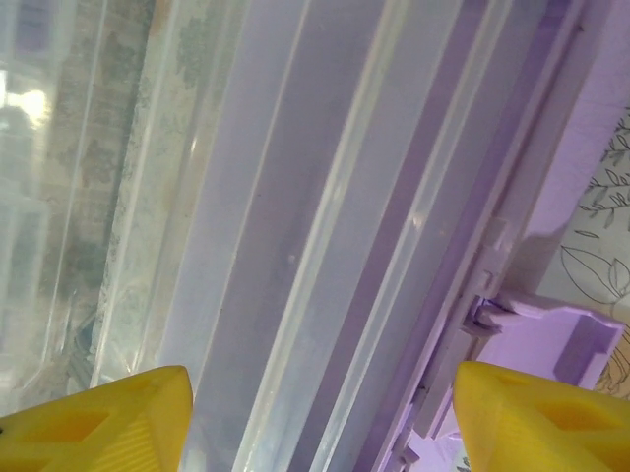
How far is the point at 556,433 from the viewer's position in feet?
0.20

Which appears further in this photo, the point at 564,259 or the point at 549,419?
the point at 564,259

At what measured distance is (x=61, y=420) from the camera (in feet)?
0.23

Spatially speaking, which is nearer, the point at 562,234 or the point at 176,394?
the point at 176,394

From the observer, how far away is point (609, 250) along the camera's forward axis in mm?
140

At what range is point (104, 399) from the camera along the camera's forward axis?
0.07 metres

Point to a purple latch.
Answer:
(492, 310)

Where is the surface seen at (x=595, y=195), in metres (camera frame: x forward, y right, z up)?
(0.144, 0.105, 0.015)

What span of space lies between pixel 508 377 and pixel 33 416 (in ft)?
0.30

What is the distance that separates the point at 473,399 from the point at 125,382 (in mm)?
75

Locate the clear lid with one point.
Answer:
(246, 197)

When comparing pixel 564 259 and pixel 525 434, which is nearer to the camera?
pixel 525 434

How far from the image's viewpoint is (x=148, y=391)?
76 mm

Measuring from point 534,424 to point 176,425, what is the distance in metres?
0.07

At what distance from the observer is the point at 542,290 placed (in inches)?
6.08

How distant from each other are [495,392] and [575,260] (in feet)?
0.33

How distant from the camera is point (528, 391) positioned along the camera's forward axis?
0.239ft

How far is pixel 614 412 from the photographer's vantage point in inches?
2.56

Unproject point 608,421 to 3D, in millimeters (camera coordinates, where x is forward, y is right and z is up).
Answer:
(64, 49, -31)
